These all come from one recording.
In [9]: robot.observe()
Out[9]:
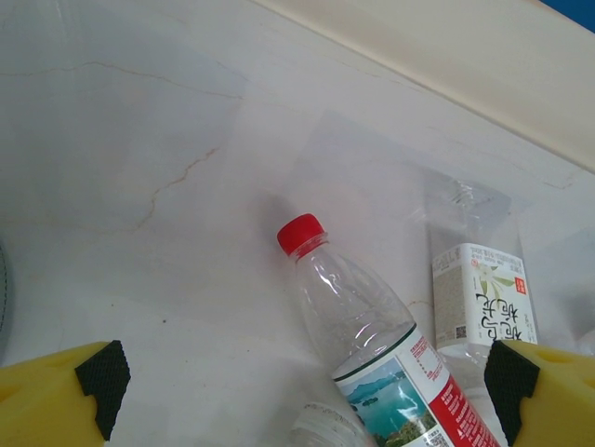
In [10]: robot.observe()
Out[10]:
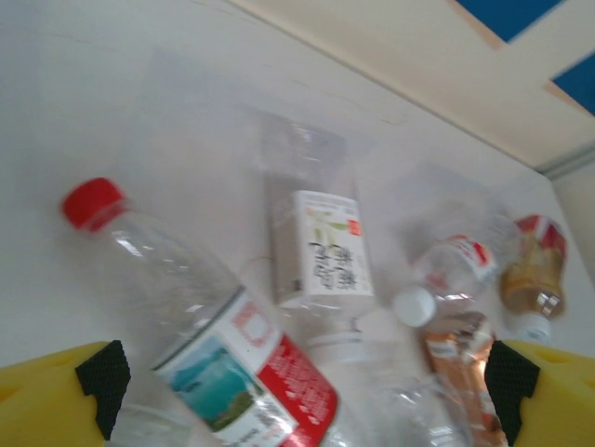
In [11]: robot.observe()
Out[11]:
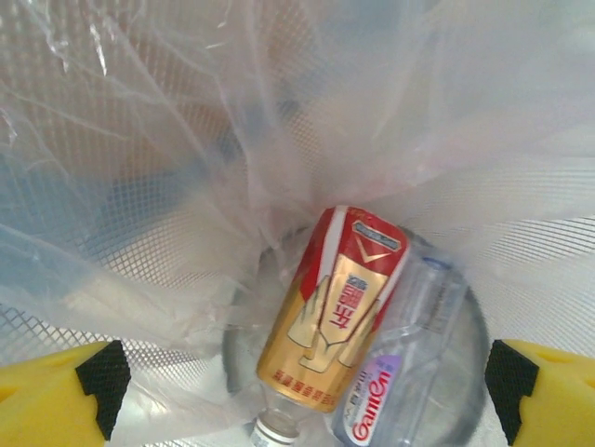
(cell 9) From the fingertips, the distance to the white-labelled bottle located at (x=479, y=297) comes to 22.4cm.
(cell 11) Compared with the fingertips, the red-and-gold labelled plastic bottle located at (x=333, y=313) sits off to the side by 2.0cm to the right.
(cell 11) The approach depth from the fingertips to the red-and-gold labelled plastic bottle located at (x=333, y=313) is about 11.5cm.
